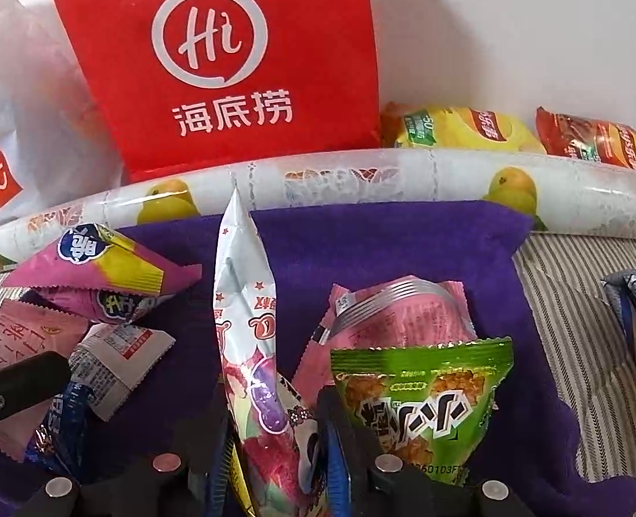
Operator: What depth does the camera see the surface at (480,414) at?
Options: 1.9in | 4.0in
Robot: 4.0in
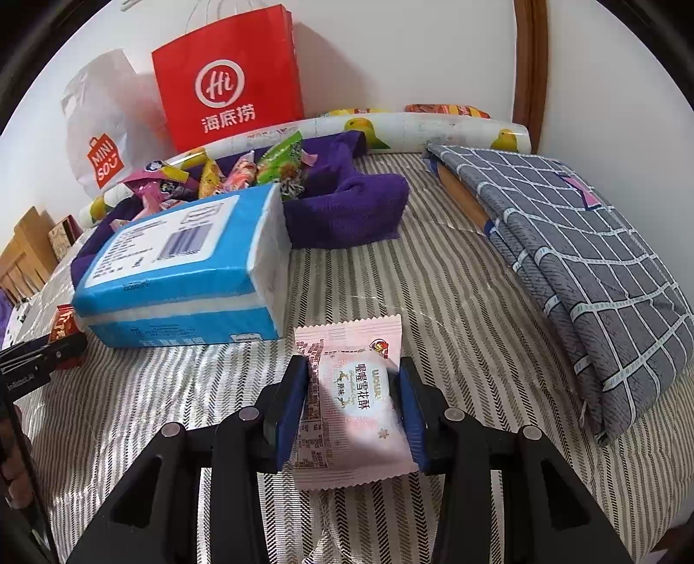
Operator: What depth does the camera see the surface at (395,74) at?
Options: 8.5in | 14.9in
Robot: 14.9in
